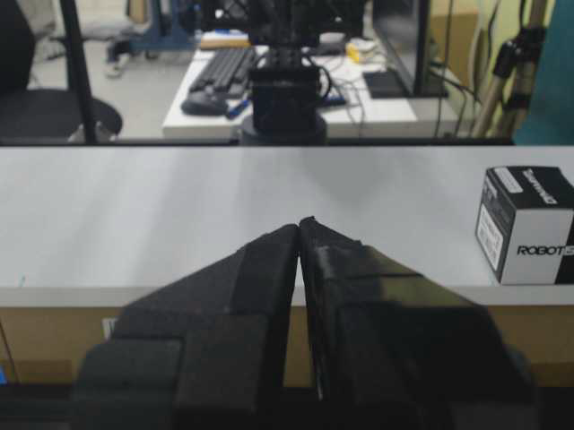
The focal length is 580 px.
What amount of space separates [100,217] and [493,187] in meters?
0.285

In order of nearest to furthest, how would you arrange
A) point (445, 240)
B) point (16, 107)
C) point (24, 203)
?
point (445, 240), point (24, 203), point (16, 107)

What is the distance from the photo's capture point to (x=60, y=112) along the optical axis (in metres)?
1.357

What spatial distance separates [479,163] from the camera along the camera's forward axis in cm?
51.4

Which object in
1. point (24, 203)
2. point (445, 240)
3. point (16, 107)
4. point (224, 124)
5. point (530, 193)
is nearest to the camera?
point (530, 193)

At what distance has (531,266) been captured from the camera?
355 millimetres

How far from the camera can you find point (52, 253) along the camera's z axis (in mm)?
406

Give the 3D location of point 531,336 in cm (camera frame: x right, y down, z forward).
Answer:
(17.5, 8.0, 41.1)

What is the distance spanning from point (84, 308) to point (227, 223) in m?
0.116

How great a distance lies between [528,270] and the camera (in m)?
0.357

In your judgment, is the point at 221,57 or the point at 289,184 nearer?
the point at 289,184

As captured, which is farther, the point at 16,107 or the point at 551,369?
the point at 16,107

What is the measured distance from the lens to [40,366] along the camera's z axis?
0.420 m

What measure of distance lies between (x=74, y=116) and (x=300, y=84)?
903 mm

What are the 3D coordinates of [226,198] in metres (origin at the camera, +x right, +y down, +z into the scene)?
(-0.046, -0.020, 0.466)

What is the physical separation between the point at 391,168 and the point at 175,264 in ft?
0.721

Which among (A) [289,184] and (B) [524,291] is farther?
(A) [289,184]

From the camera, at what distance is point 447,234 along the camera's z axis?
1.363ft

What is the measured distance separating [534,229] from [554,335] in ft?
0.359

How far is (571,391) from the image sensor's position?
1.419 ft

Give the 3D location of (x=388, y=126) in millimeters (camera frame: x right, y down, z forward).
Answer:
(200, -183, 1108)

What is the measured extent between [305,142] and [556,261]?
313 millimetres

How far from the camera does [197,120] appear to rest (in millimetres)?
1129
